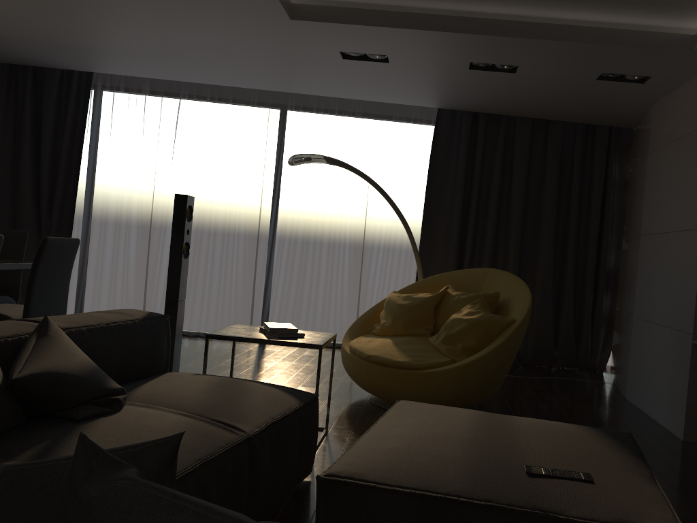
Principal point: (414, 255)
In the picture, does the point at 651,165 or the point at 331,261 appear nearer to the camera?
the point at 651,165

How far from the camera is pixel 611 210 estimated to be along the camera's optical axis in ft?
19.9

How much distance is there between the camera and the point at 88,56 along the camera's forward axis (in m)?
5.15

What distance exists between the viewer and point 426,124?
6361 millimetres

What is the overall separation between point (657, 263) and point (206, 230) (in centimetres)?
435

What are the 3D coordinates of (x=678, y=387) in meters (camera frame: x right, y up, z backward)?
(1.79, -0.90, -4.06)

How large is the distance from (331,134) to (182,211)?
125 inches

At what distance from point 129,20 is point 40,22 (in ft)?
2.62

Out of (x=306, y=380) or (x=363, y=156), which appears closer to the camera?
(x=306, y=380)

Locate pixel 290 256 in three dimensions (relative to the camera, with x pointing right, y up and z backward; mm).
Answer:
(-1299, -9, -6269)

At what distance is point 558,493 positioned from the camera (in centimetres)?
175

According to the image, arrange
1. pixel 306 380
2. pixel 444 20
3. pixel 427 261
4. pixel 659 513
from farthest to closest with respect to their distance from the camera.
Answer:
pixel 427 261, pixel 306 380, pixel 444 20, pixel 659 513

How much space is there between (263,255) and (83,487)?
5.75 metres

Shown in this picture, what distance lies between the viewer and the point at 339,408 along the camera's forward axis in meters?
3.96

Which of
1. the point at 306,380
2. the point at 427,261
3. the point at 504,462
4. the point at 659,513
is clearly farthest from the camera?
the point at 427,261

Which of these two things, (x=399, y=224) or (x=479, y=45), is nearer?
(x=479, y=45)

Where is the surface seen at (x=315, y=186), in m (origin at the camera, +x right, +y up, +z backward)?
(-1.03, 0.72, -6.27)

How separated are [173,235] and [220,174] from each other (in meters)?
3.08

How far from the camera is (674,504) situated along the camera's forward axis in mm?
2811

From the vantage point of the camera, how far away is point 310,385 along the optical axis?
4.54 metres

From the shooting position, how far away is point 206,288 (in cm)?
622

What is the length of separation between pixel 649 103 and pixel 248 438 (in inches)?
171

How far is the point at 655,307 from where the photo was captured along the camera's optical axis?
4604mm
